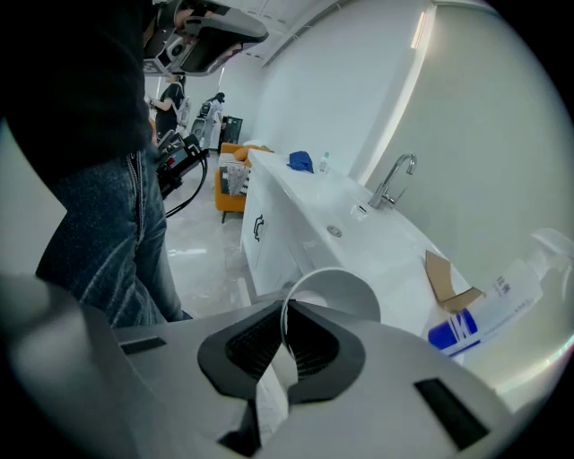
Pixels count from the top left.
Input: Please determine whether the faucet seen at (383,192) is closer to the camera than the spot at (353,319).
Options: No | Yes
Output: No
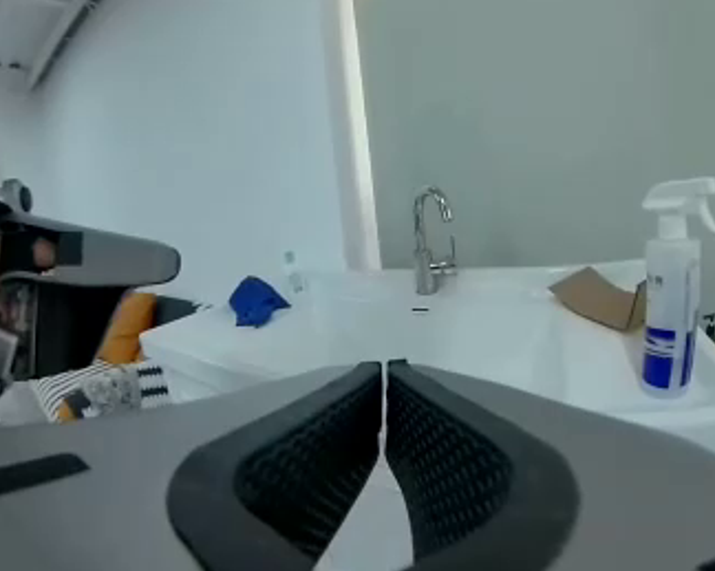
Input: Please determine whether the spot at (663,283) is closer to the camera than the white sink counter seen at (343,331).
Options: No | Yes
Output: Yes
